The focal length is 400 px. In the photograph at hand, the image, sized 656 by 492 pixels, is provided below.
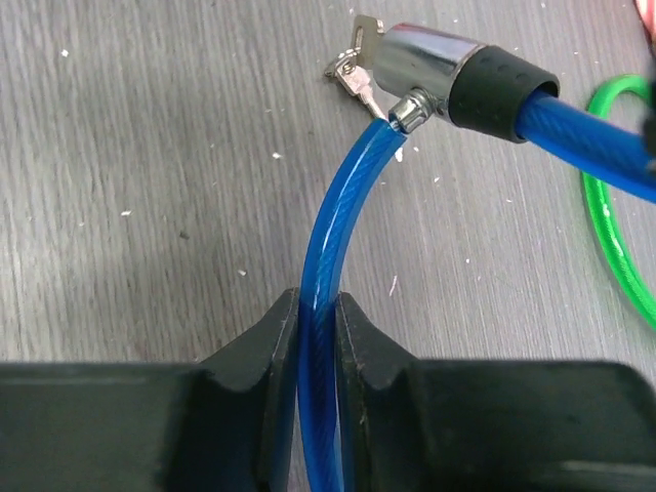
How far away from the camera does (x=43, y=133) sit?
0.412 feet

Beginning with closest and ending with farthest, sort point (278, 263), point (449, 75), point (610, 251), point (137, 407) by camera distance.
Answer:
point (137, 407)
point (449, 75)
point (278, 263)
point (610, 251)

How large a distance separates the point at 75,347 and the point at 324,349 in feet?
0.251

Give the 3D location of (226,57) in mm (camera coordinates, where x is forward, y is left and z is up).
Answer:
(158, 38, 76)

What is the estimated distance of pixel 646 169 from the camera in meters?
0.089

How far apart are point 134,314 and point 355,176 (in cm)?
8.4

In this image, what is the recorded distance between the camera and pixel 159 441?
0.031m

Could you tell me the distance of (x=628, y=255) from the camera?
0.854 ft

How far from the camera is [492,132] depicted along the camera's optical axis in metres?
0.113

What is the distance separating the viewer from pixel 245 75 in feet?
0.529

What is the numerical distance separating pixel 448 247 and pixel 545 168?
105mm

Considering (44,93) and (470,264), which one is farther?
(470,264)

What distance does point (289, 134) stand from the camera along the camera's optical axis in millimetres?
167

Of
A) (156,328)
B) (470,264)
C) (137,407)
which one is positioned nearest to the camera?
(137,407)

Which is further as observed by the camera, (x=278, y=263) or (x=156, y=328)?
(x=278, y=263)

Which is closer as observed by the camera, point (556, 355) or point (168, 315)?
point (168, 315)

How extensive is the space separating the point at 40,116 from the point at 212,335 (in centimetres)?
9.0

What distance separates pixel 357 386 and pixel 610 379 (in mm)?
37

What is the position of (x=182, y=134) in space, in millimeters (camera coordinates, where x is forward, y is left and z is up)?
(146, 51, 42)

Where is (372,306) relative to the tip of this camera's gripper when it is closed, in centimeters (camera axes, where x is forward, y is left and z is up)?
(2.7, -2.4, -0.7)

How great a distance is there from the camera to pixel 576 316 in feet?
0.815

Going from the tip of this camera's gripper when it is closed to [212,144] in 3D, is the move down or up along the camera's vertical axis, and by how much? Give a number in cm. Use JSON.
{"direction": "up", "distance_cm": 5.8}

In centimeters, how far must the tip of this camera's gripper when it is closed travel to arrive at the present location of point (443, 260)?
8.1

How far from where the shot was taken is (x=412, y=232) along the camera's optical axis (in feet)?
0.632

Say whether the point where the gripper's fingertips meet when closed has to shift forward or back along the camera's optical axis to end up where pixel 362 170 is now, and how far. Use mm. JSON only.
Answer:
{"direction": "back", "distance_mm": 25}

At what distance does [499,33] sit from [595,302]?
0.598 ft

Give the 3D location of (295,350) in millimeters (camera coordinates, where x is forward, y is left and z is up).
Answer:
(110, 7, -27)
